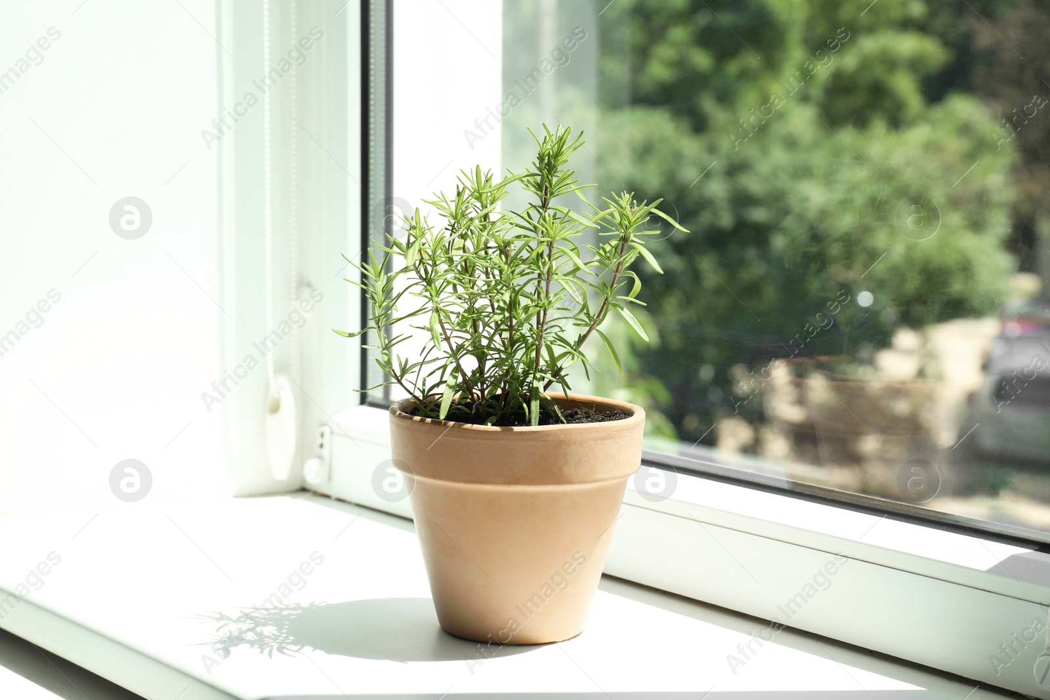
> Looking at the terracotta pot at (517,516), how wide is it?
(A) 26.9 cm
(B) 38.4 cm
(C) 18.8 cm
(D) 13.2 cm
(D)
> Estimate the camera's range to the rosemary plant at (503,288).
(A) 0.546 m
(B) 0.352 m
(A)
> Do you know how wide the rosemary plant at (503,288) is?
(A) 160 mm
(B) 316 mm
(A)
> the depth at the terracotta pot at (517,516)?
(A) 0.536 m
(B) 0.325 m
(A)
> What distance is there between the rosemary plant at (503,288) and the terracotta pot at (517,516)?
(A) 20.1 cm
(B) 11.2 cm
(B)
